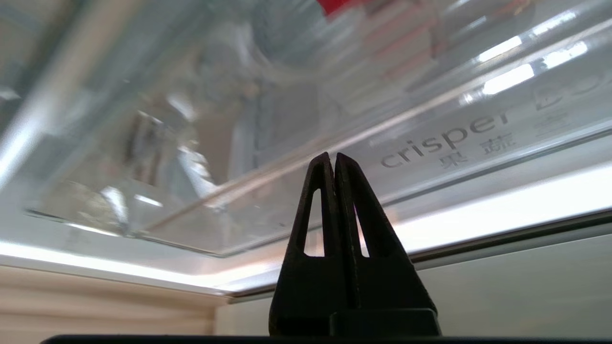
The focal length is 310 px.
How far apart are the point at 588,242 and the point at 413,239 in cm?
8.7

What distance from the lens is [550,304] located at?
155 millimetres

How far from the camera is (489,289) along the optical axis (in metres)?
0.174

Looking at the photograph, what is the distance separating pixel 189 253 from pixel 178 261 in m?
0.012

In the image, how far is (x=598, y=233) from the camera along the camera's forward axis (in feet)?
0.502

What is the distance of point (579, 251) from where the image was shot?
15.5 centimetres

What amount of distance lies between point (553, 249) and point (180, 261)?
0.887ft

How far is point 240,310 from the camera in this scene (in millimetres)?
290

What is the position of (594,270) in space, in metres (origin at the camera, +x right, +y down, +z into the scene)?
(0.144, 0.049, 0.149)

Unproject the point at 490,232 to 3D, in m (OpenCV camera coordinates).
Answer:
(0.109, 0.035, 0.178)

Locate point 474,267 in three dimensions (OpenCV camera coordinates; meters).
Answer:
(0.102, 0.057, 0.182)

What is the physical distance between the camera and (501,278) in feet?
0.565

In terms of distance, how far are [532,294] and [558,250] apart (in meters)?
0.028

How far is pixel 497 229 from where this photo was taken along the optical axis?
0.176 m

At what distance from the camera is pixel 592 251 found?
0.152 metres

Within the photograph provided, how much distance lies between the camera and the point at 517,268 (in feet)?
0.556
